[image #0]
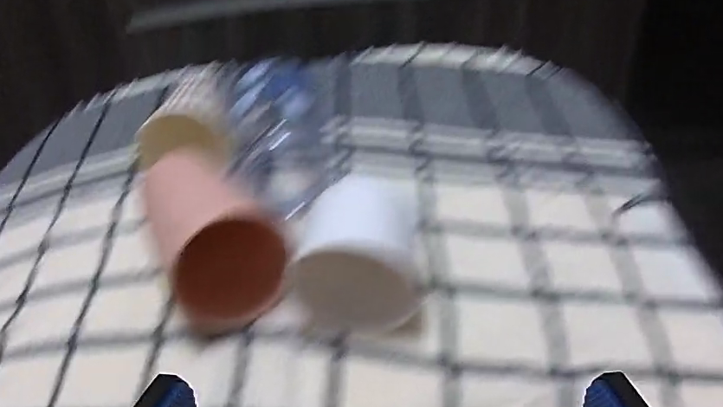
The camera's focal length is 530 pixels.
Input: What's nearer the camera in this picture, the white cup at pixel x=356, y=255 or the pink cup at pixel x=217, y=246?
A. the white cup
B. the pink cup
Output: A
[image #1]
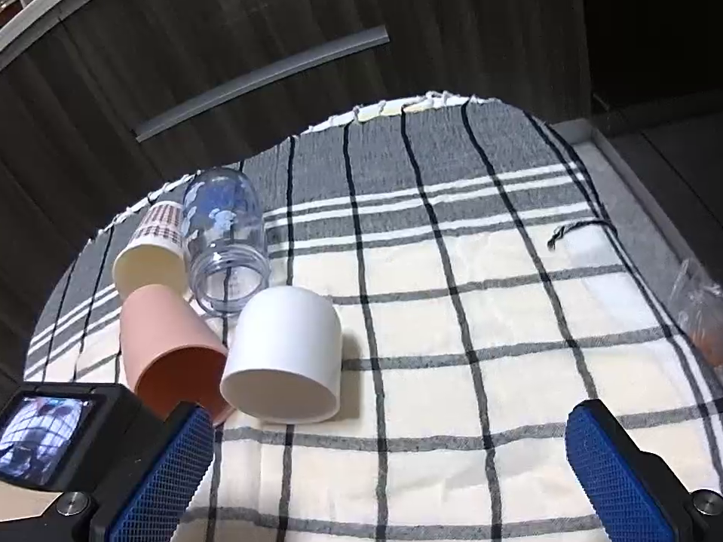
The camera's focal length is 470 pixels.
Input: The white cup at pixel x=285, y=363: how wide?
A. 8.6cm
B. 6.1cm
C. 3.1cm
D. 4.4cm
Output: B
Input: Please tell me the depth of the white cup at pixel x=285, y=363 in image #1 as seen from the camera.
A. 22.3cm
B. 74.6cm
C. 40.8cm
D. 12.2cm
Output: A
